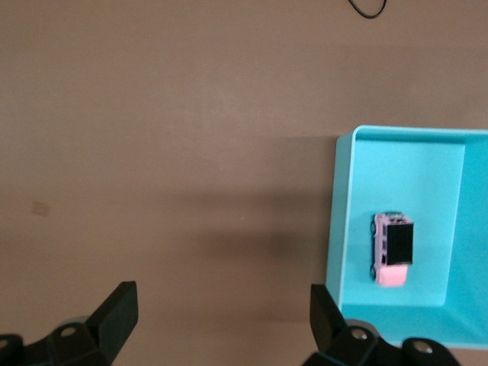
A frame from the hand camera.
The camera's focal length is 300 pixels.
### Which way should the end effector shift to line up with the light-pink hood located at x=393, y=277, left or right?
Going by the photo, right.

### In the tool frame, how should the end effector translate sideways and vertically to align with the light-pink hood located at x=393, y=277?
Move 25.7cm to the right and 13.0cm down.

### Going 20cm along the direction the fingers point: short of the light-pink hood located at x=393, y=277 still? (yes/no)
Yes.

